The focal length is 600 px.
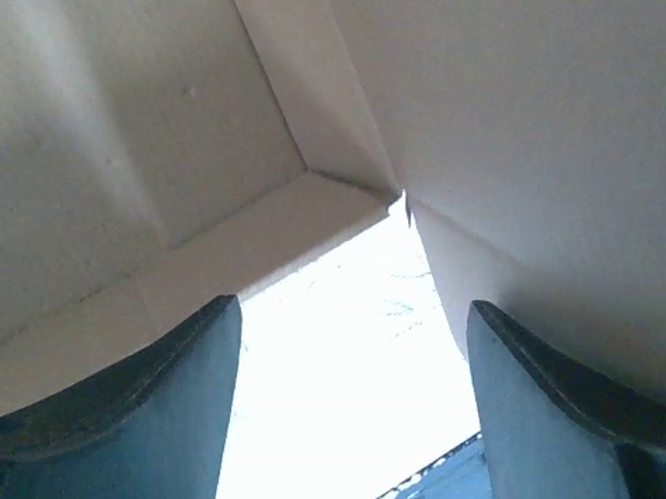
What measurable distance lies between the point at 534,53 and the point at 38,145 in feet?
0.55

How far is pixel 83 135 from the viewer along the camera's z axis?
0.20 m

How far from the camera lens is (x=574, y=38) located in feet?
0.25

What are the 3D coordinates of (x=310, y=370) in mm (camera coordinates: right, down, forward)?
(-9, 52, 263)

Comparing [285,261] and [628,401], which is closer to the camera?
[628,401]

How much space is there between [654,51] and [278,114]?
17.1 centimetres

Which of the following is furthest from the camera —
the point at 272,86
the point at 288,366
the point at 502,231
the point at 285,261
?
the point at 288,366

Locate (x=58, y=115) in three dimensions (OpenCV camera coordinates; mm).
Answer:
(-88, -43, 198)

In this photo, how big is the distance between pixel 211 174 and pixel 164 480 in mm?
142

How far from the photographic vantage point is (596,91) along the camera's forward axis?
78 millimetres

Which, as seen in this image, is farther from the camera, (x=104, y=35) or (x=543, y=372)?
(x=104, y=35)

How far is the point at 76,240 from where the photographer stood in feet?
0.69

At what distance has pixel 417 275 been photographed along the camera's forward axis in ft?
0.90

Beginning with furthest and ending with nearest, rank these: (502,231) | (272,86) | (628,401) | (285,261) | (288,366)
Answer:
(288,366) > (272,86) > (285,261) > (502,231) > (628,401)

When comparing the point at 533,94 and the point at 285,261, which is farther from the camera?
the point at 285,261

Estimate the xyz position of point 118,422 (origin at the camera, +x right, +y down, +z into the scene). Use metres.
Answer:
(-0.028, 0.022, 0.080)

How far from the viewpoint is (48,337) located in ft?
0.67

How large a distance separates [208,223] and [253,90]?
0.169 feet

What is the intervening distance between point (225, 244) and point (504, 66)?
13.9cm

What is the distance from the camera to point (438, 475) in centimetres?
31.0

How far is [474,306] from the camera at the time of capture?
0.463 ft

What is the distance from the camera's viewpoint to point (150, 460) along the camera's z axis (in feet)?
0.30

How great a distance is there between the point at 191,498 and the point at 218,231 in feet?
0.40
